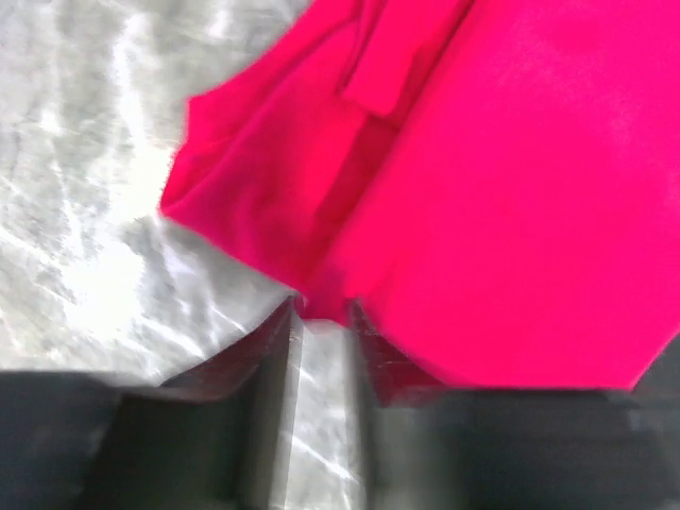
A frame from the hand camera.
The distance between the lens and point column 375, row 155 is 6.4 in.
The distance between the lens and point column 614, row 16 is 6.5 in.
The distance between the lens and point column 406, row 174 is 6.4 in.
